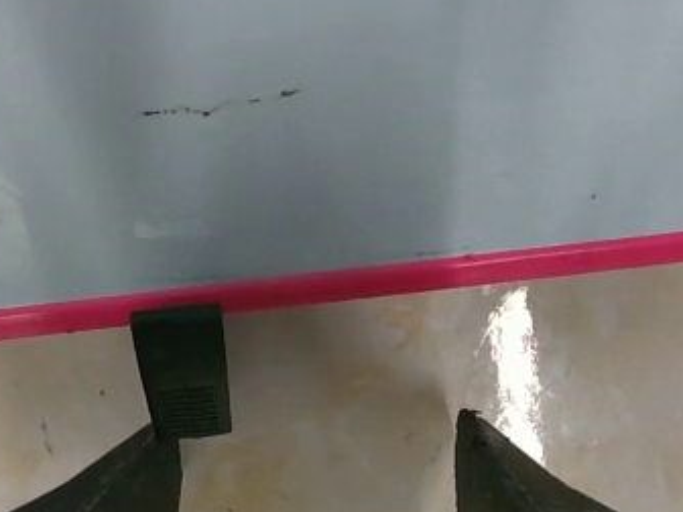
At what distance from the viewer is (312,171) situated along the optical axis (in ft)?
0.474

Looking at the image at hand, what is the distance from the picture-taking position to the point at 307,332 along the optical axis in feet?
0.491

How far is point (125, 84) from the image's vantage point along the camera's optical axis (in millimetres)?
138

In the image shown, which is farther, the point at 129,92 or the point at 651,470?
the point at 651,470

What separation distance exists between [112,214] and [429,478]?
7.9 centimetres

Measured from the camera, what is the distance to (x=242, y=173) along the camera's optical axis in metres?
0.143

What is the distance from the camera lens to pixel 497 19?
14.6cm

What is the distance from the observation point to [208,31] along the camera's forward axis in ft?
0.458

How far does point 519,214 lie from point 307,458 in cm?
6.2

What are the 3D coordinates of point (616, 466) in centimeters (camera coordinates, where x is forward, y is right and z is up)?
(16.0, 5.6, -4.3)

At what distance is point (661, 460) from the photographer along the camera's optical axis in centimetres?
16.2

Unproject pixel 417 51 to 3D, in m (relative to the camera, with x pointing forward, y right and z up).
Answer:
(0.145, 0.013, 0.036)

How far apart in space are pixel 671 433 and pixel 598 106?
0.067 meters

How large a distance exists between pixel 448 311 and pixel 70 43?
8.3 centimetres

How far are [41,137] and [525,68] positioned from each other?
0.284ft

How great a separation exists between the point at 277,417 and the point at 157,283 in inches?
1.35

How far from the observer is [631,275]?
0.157 meters

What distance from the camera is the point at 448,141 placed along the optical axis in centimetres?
14.8

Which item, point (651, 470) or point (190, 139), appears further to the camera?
point (651, 470)

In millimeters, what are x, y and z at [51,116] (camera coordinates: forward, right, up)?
(137, -50, 24)
